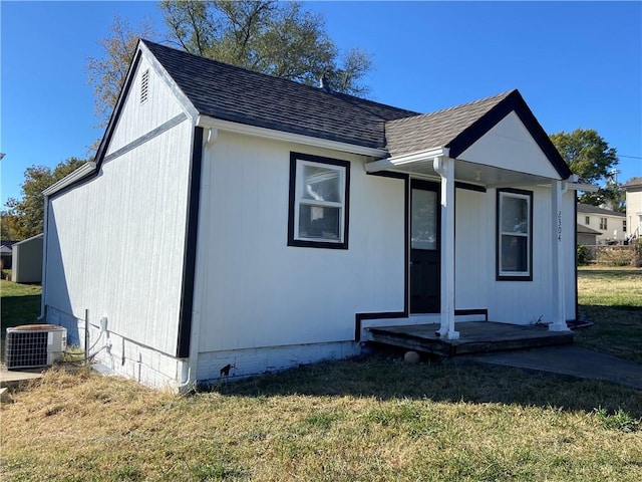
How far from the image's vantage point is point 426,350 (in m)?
6.11

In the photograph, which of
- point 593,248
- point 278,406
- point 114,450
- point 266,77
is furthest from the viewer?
point 593,248

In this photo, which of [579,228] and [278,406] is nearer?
[278,406]

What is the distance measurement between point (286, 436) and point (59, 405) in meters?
3.04

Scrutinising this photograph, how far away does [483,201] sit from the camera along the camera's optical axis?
845cm

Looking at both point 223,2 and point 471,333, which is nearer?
point 471,333

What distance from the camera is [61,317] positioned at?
11.2 meters

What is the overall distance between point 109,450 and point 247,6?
2332 centimetres

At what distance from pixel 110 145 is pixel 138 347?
4.08 meters

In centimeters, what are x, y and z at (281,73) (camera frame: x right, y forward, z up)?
(-190, 2381, 801)

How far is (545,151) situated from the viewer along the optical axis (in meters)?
7.52

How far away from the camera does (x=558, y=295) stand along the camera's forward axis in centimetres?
742

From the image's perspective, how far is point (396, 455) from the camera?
343 cm

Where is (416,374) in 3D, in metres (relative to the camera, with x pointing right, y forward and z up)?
(1.07, 5.54, -1.48)

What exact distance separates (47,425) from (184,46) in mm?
22774

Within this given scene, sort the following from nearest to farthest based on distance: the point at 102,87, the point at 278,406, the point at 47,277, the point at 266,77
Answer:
1. the point at 278,406
2. the point at 266,77
3. the point at 47,277
4. the point at 102,87

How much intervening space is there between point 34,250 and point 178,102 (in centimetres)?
2167

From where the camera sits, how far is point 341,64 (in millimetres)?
25203

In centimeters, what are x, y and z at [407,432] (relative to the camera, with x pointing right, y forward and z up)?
(67, 382, -147)

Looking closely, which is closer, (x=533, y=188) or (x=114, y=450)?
(x=114, y=450)

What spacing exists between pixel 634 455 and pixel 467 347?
106 inches

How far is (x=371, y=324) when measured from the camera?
7012 mm

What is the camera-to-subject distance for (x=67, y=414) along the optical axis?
5.16 meters
